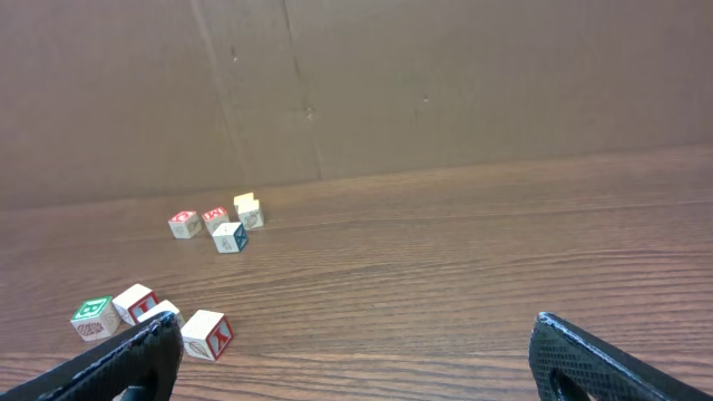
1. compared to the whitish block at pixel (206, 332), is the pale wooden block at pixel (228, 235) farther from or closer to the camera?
farther
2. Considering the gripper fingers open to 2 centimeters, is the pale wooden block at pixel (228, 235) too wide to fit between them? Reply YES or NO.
YES
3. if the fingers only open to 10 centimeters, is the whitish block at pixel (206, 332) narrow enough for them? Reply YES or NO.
YES
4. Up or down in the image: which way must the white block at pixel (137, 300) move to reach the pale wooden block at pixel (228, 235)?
up
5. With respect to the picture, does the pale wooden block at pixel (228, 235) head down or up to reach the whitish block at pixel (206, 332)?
down
